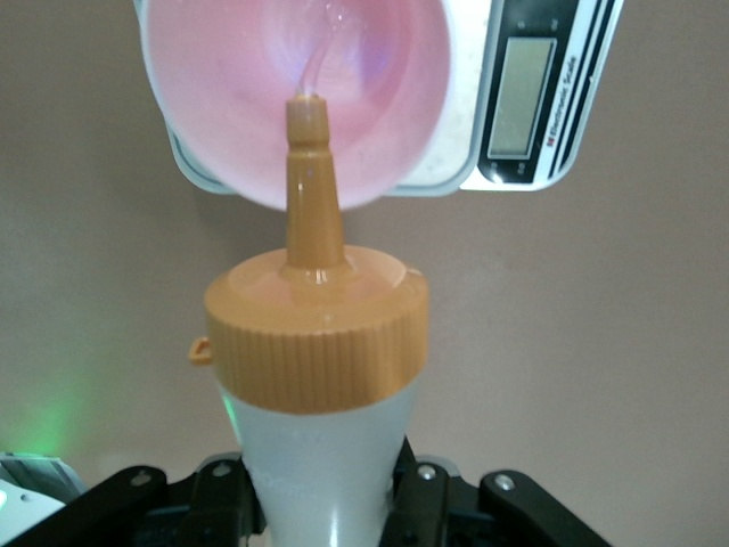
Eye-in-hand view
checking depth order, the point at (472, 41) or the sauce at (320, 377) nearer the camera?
The sauce at (320, 377).
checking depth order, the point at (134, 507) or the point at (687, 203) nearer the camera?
The point at (134, 507).
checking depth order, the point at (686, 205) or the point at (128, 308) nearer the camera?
The point at (686, 205).
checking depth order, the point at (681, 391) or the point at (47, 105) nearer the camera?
The point at (47, 105).
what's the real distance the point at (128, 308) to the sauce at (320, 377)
0.29 m.
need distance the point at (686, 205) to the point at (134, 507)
0.30 m.
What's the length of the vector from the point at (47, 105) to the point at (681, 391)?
0.48 m.
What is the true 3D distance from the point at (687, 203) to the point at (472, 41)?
0.17 m.
